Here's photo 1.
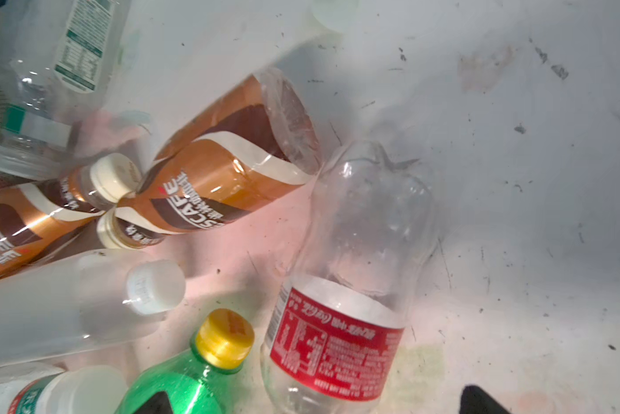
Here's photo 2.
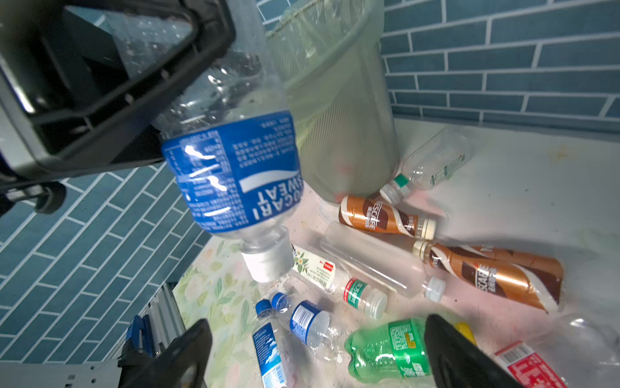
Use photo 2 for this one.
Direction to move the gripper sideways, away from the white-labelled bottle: left.
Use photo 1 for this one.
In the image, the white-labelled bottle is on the left.
